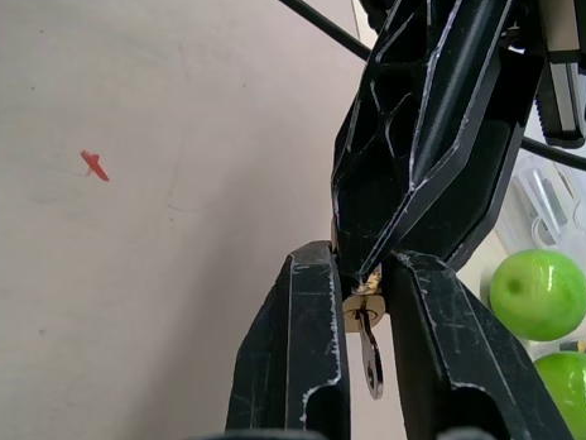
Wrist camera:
Guess how far the point at 154,229 is from the lens. Use a full sentence. The depth of the point at 154,229 is 8.7 inches.
Please tell me the depth of the point at 19,226 as seen from the camera. Use a full sentence. Seen from the camera, the point at 19,226 lies at a depth of 7.2 inches.
Where along the depth axis is the point at 126,206, counting from the camera? Use a full sentence. The point at 126,206 has a depth from the camera of 8.5 inches.
Does the point at 558,197 sit beyond the 9 inches mark from the camera? Return a boolean. true
How far back from the lens is the point at 489,336? Use a full sentence. The distance from the camera to the point at 489,336 is 2.7 inches.
Need depth of the point at 14,182 from the camera. Use a full sentence. Looking through the camera, the point at 14,182 is about 7.4 inches away.
Looking at this photo, what's the depth of the point at 522,51? Use a full sentence. The distance between the lens and the point at 522,51 is 4.9 inches.
What is the distance between the point at 19,226 and the point at 14,182, measured point to point? Reply in plain English. Straight-line distance, the point at 19,226 to the point at 14,182: 0.7 inches.
